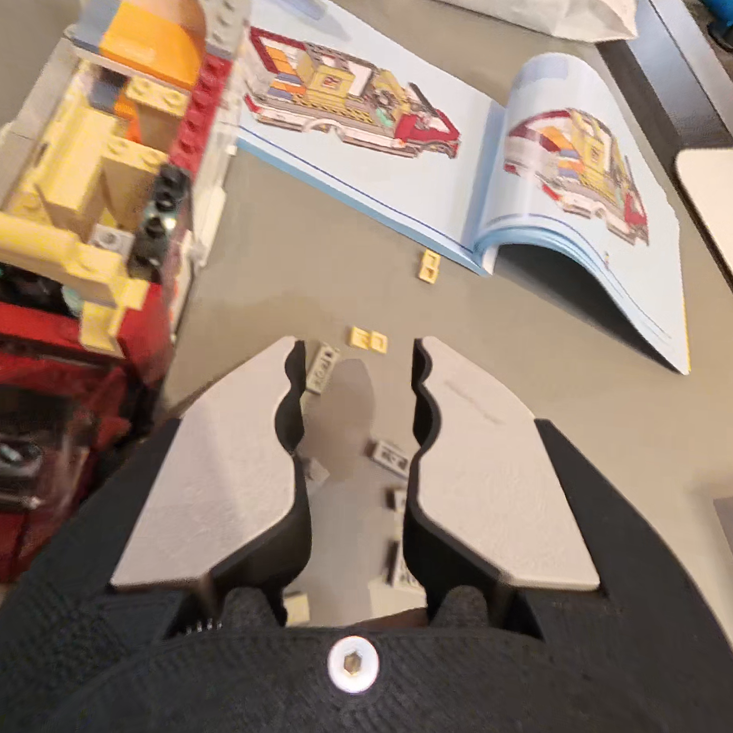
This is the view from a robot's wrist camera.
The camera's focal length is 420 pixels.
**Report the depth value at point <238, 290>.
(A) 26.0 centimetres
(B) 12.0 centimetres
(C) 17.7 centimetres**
(C) 17.7 centimetres

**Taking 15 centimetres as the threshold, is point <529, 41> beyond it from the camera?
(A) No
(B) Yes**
(B) Yes

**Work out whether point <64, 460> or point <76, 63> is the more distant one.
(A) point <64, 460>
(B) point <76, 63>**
(B) point <76, 63>

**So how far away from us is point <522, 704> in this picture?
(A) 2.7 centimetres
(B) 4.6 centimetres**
(B) 4.6 centimetres

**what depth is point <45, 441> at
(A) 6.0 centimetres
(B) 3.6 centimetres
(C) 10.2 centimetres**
(C) 10.2 centimetres

